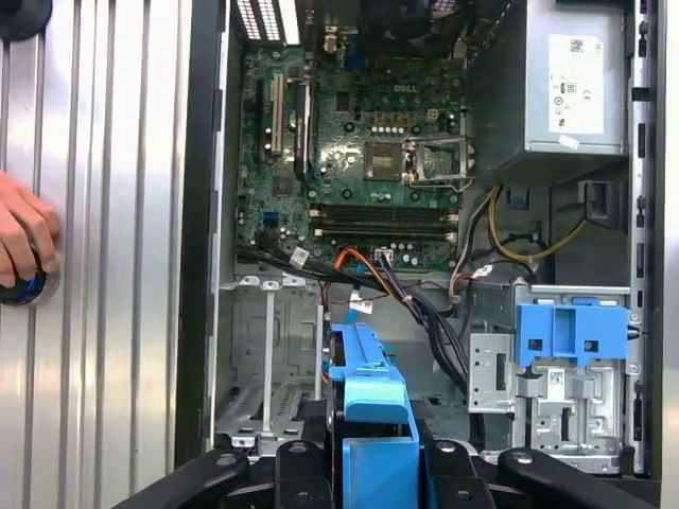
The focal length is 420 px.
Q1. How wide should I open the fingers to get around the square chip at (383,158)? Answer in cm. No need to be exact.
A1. about 4 cm

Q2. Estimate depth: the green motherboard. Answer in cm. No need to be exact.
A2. about 47 cm

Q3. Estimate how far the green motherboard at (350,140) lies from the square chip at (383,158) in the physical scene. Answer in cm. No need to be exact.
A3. about 4 cm

